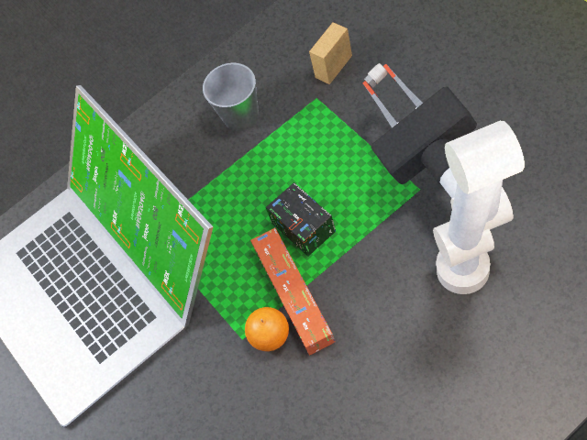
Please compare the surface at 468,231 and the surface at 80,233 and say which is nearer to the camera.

surface at 468,231

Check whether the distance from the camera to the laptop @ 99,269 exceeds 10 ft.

No

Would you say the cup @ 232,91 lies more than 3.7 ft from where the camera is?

Yes

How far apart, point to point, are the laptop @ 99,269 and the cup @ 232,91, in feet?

1.3

